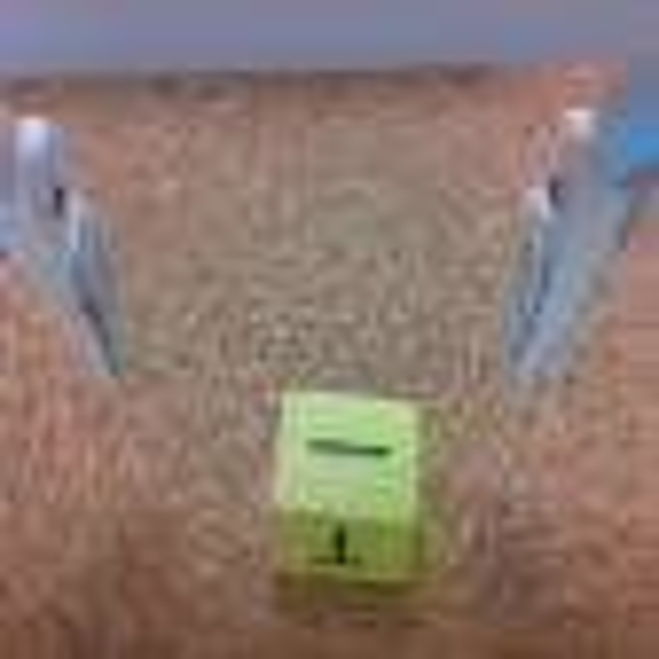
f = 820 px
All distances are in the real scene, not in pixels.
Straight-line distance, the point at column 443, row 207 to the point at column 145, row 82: 13.9 cm.
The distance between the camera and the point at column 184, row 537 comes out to 22.0 cm.
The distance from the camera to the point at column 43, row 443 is 23.7 cm.
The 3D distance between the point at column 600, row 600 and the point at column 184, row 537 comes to 10.9 cm.
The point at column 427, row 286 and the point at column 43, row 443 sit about 13.1 cm from each other.
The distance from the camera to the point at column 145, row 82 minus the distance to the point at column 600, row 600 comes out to 13.2 cm.
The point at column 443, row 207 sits 30.5 cm from the camera.
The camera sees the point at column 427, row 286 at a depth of 28.0 cm.
